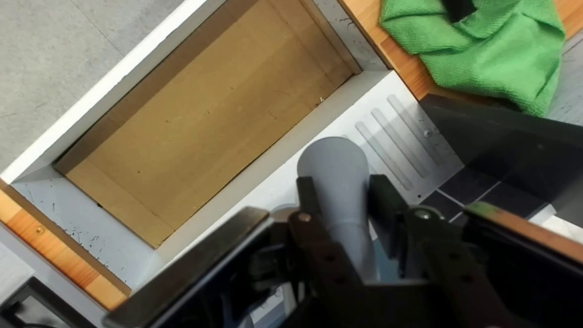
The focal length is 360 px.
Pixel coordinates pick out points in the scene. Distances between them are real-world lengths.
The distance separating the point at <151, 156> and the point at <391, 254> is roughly 31.5 cm.
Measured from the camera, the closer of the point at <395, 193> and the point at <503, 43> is the point at <395, 193>.
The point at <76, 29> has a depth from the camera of 77.1 cm.
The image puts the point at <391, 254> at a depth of 14.3 cm.
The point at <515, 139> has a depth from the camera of 22.2 cm.
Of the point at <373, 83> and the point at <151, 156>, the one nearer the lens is the point at <373, 83>.
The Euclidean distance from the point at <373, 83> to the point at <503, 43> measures 10.3 cm.
